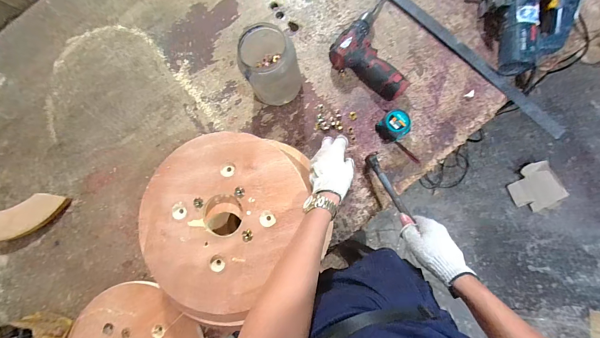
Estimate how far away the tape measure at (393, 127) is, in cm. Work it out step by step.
Edge pixels: (381, 138), (407, 113)
Actual size: about 8.0 cm
Size in pixels = sqrt((407 - 381)^2 + (138 - 113)^2) = 36 px
Focal length: about 270 px
Depth = focal length * actual size / size in pixels = 270 * 8.0 / 36 = 60.0 cm
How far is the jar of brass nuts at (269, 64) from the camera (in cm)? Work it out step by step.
Edge pixels: (269, 22), (269, 105)
Actual size: about 18.3 cm
Size in pixels = 105 - 22 = 83 px
Depth = focal length * actual size / size in pixels = 270 * 18.3 / 83 = 59.5 cm
